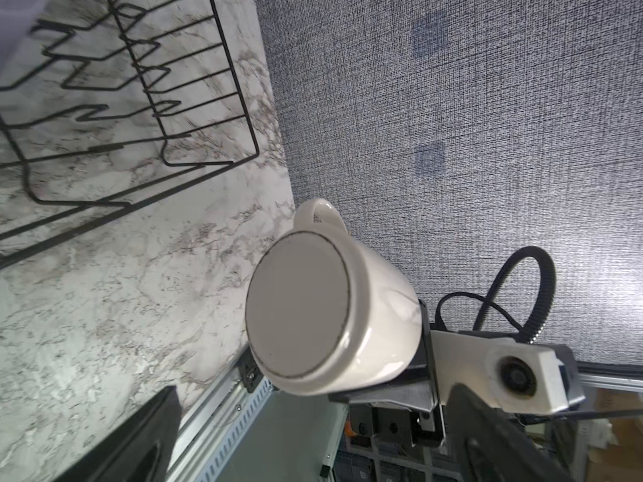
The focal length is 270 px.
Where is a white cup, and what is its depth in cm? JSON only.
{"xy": [333, 312], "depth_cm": 11.8}
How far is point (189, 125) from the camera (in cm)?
41.1
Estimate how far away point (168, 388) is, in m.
0.09
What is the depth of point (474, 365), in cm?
18.4
